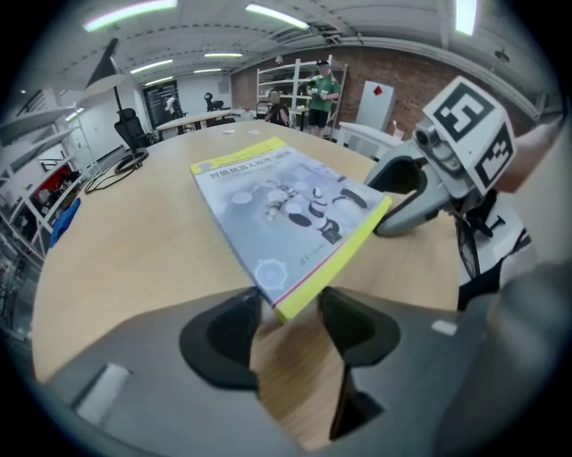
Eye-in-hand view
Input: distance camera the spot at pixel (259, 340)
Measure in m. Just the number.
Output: 0.073
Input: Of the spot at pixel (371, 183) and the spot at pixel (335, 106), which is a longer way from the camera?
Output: spot at pixel (335, 106)
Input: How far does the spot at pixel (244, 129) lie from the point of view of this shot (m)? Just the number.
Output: 0.450
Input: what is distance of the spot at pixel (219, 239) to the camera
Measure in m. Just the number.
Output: 0.125
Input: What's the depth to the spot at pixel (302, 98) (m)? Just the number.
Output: 2.678
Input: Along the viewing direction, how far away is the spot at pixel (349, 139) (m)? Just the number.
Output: 2.348
